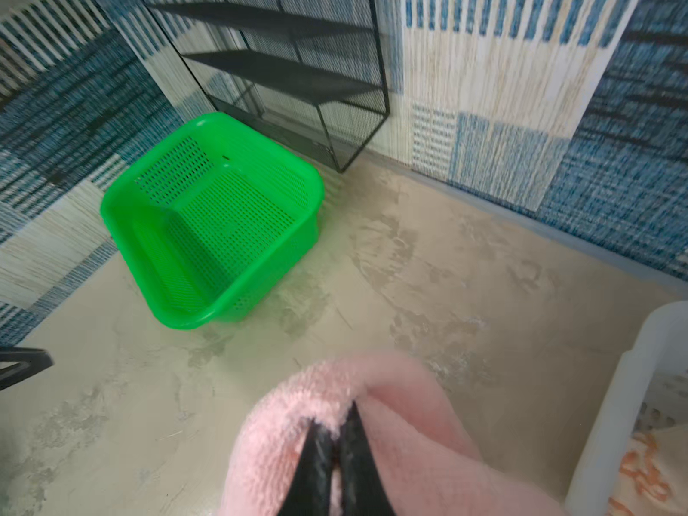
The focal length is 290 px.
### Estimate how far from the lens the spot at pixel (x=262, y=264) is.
Depth: 34 cm.

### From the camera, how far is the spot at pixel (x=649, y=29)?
I'd estimate 23 cm.

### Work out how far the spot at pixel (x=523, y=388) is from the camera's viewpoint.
It's about 31 cm away.

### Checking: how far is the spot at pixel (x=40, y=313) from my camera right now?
That's 57 cm.

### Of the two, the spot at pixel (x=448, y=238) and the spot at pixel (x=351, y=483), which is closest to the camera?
The spot at pixel (x=351, y=483) sits closer.

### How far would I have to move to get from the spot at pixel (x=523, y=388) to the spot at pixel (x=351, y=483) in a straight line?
It comes to 32 cm.

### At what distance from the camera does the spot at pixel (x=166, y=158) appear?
It's roughly 53 cm from the lens.

